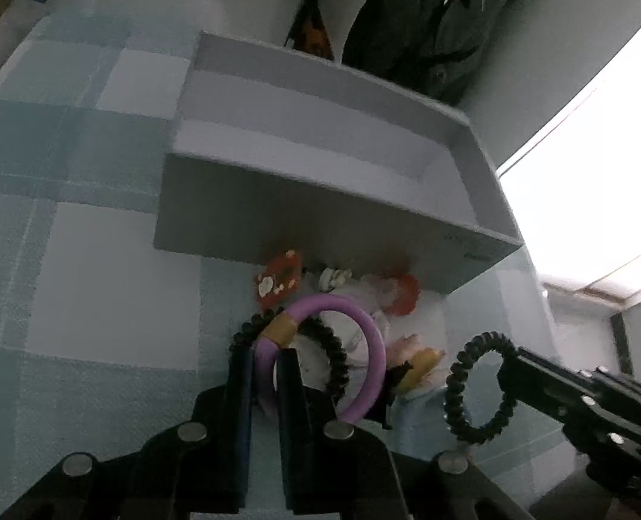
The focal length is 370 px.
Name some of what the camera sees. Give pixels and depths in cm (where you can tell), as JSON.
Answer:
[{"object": "desk", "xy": [23, 281], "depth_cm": 11.8}, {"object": "grey box", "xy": [322, 150], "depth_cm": 23.5}, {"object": "purple ring", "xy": [374, 340]}]

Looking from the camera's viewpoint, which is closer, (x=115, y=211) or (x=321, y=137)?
(x=115, y=211)

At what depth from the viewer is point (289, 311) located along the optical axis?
0.132 m

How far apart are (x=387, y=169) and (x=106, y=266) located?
19.6 cm

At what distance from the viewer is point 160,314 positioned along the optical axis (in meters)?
0.144

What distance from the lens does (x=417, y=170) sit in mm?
261

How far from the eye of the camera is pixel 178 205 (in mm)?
132

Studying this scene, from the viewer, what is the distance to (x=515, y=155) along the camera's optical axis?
0.451 m

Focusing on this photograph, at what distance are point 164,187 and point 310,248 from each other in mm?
71

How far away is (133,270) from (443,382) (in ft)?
0.543

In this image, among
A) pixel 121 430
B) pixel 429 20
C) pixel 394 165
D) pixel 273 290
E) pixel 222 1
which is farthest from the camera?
pixel 222 1

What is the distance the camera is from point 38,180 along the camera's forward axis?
140mm

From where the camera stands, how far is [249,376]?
100 mm

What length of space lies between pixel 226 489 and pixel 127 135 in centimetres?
18.7

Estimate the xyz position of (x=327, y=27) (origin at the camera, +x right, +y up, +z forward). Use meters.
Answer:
(0.052, 0.778, 1.065)

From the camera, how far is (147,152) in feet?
0.587

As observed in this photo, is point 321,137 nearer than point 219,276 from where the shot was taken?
No

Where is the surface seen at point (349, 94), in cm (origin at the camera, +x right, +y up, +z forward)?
(2.0, 9.7, 20.3)
